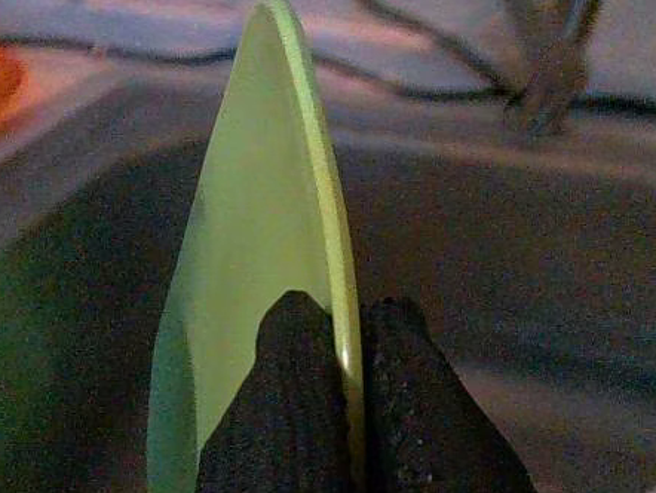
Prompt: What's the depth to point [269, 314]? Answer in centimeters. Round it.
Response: about 9 centimeters

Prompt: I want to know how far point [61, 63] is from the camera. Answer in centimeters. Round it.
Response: about 39 centimeters

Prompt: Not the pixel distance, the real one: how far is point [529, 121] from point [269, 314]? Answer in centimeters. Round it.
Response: about 31 centimeters

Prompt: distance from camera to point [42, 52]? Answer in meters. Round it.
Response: about 0.40 meters

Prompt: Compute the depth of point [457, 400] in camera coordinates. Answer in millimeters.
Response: about 70 millimeters

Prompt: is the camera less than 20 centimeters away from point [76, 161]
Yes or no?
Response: no

